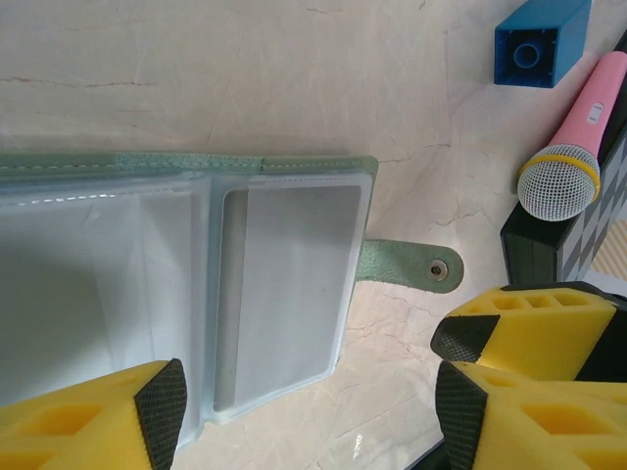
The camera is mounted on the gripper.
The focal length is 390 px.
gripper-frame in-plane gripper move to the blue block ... Right 118 mm and up 77 mm
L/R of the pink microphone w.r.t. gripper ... Right
